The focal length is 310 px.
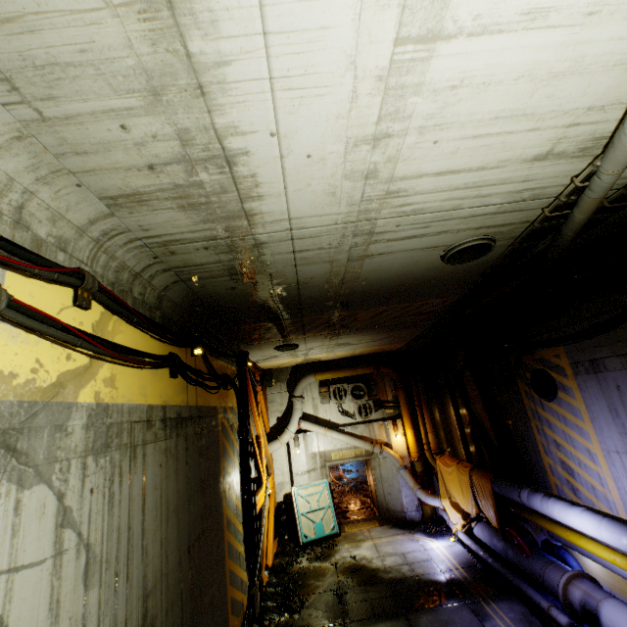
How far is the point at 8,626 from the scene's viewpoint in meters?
2.02

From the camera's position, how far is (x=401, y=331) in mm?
11031

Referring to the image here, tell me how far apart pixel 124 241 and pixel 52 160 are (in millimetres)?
1181

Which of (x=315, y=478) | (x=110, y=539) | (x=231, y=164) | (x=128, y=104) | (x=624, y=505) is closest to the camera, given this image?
(x=128, y=104)

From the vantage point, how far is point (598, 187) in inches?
138

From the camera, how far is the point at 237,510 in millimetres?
7461

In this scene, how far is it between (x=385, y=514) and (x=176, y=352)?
42.2ft

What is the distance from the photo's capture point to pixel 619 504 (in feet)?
21.4

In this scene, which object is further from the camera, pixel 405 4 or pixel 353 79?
pixel 353 79

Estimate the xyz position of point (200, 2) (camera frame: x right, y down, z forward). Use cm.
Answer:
(-61, -166, 168)

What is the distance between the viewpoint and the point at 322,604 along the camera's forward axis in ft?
27.6

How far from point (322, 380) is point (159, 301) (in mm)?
11297

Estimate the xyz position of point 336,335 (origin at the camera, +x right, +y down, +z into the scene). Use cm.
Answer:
(74, 71, 1014)

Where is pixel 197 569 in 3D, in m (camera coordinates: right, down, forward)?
(-1.81, 3.98, 4.88)

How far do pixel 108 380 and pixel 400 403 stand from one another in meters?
13.1

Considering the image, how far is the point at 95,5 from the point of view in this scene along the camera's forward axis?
1628 millimetres

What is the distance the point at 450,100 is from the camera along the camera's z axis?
2.46 m

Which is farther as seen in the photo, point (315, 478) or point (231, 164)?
point (315, 478)

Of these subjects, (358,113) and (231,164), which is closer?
(358,113)

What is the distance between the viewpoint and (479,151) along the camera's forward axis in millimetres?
3045

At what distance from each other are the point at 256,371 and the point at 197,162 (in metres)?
10.9

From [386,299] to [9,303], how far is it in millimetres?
6262

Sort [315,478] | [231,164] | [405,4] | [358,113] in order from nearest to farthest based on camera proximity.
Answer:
[405,4], [358,113], [231,164], [315,478]
